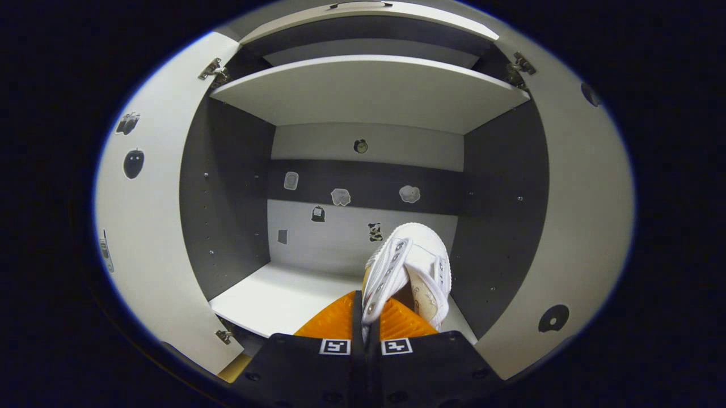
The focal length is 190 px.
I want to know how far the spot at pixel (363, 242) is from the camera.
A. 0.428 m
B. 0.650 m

A

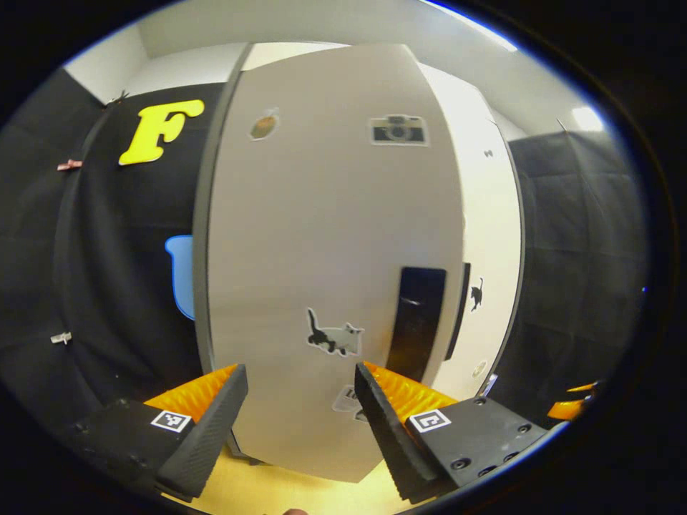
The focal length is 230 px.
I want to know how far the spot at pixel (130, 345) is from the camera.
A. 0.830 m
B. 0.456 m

B

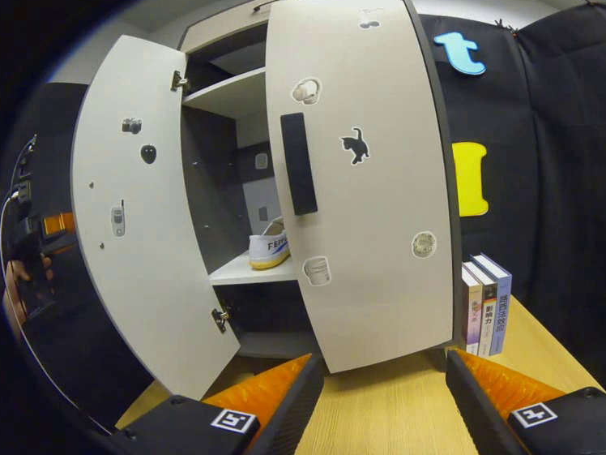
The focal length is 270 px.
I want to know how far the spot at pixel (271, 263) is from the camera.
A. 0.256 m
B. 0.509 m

B

